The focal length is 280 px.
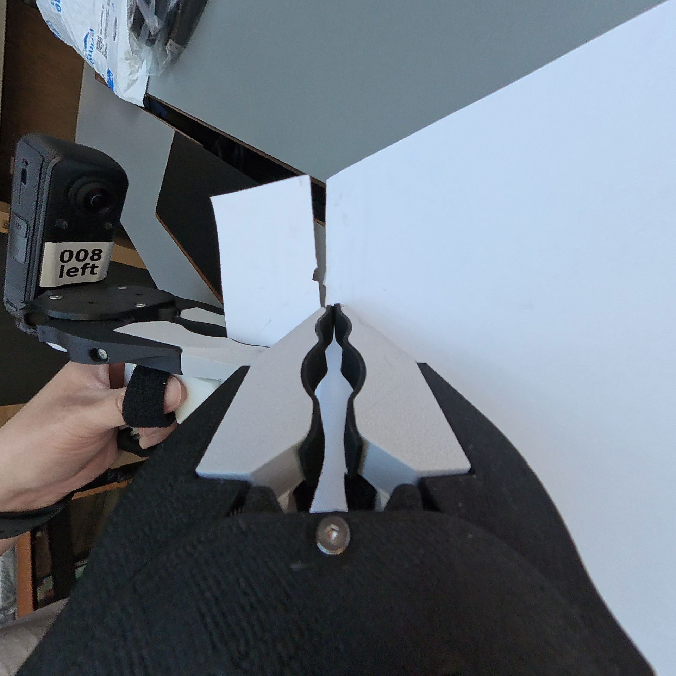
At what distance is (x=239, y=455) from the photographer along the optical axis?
0.222ft

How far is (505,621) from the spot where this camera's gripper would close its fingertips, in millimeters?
127

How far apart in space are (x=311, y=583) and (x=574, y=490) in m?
0.094

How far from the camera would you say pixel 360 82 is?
151mm

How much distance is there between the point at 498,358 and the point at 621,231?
5.2cm

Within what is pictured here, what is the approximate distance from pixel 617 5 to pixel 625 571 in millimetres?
172

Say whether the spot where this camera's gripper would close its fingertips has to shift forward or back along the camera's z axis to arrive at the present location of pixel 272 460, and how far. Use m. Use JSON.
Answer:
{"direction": "back", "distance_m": 0.087}

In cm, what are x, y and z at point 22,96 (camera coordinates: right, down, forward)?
(-198.0, -151.4, 177.9)

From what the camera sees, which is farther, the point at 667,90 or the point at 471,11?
the point at 471,11

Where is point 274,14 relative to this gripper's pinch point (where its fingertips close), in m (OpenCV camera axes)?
(-0.043, -0.216, 0.048)

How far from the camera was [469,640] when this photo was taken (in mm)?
39

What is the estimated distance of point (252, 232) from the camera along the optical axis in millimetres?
164

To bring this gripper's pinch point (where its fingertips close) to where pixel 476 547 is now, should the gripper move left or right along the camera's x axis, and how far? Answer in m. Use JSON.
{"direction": "right", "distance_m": 0.025}

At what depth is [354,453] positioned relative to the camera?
0.248 ft

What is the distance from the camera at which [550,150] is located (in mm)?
98

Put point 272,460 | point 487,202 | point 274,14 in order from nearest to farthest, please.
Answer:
point 272,460, point 487,202, point 274,14

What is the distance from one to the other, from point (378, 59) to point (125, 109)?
0.508 m

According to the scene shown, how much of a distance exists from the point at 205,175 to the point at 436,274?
0.250m

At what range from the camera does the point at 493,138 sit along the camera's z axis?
0.358 feet

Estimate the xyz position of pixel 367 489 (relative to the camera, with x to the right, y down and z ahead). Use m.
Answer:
(0.014, 0.075, 0.140)

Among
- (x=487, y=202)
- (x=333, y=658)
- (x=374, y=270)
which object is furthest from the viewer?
(x=374, y=270)

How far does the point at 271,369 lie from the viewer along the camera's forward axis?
9.5cm

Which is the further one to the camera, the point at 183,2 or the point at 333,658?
the point at 183,2

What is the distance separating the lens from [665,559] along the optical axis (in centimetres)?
7.9

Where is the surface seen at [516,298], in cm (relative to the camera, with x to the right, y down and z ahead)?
(6.5, -1.4, 10.4)

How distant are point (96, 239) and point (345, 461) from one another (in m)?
0.202

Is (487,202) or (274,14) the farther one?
(274,14)
